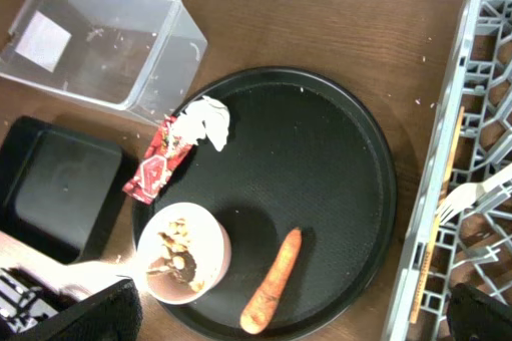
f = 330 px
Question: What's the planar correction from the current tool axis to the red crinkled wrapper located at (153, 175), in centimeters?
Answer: 19.5 cm to the left; 11.4 cm down

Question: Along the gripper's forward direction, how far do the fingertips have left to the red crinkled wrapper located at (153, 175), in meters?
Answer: 0.349 m

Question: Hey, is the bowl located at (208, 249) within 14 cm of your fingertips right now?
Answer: nope

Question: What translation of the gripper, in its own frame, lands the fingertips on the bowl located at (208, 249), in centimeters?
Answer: 10.1 cm to the left; 17.4 cm down; 25.7 cm forward

